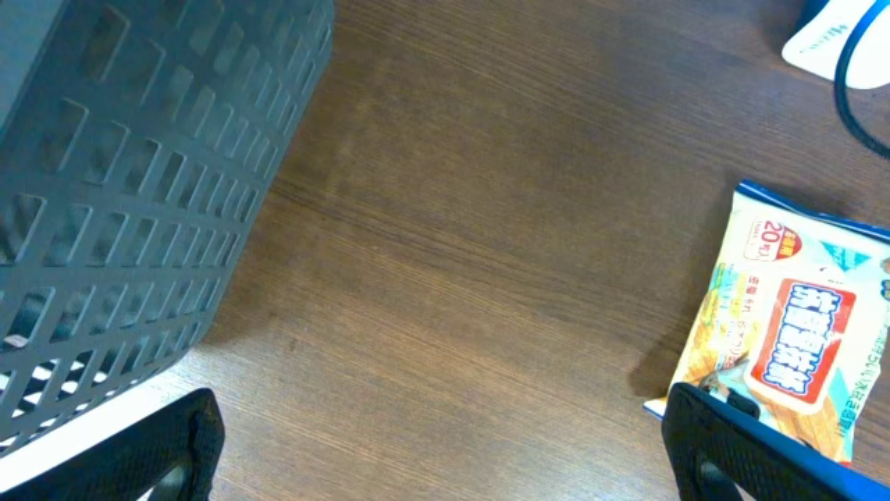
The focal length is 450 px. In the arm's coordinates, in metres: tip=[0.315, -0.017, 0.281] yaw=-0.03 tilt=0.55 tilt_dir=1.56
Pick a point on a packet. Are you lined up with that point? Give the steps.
Packet: at (783, 350)
Spot straight below the gripper: (447, 323)
Gap right in the picture ≈ 0.270 m
Gap up in the picture ≈ -0.018 m
Picture right, in the arm's axes = (cos(yaw), sin(yaw)) = (cos(-0.03), sin(-0.03)) = (1.000, -0.030)
Picture up, in the arm's axes = (-sin(yaw), cos(yaw)) = (0.030, 1.000)
Move = gap right × picture right + gap up × picture up = 0.270 × (1.000, -0.030) + (-0.018) × (0.030, 1.000) = (0.269, -0.026) m
New position = tip + move = (0.315, -0.017) + (0.269, -0.026) = (0.584, -0.043) m
Length of the move = √(0.269² + (-0.026)²) = 0.270 m
Lined up (within 0.02 m)? 0.270 ≥ 0.02, so no
